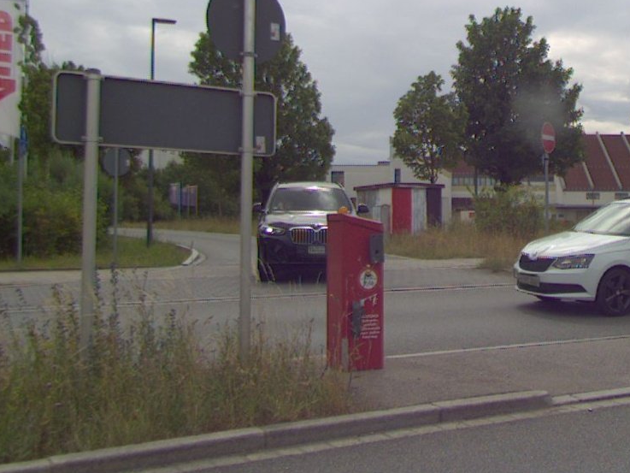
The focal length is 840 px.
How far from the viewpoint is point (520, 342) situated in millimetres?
8099

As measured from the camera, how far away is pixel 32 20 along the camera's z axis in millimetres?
23310

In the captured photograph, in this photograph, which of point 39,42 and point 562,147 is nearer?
point 39,42

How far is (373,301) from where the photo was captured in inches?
260

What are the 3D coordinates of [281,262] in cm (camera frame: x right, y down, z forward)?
(-47, 39, 1381)

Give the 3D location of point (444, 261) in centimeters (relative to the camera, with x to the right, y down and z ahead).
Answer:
(262, 49, 1681)

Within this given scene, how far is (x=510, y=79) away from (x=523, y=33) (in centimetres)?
318

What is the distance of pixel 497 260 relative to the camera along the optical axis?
16169 millimetres

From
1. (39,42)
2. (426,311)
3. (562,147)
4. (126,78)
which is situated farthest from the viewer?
(562,147)

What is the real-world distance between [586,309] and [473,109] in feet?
115

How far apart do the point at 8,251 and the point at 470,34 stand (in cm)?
3054

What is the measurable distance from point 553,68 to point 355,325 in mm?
39631

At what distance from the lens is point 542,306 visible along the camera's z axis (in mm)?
10645

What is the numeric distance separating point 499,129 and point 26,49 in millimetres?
26111

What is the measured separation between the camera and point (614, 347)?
7.44m

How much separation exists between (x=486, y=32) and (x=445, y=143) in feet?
26.0

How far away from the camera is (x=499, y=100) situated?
1724 inches

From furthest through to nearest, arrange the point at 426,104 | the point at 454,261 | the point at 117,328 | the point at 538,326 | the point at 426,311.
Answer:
the point at 426,104 > the point at 454,261 > the point at 426,311 > the point at 538,326 > the point at 117,328

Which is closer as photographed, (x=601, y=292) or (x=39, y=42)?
(x=601, y=292)

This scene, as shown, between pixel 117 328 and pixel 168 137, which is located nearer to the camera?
pixel 168 137

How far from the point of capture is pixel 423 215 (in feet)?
86.3

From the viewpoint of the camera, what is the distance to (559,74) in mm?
44612

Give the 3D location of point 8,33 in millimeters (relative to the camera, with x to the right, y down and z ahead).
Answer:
(-8657, -5645, 25775)
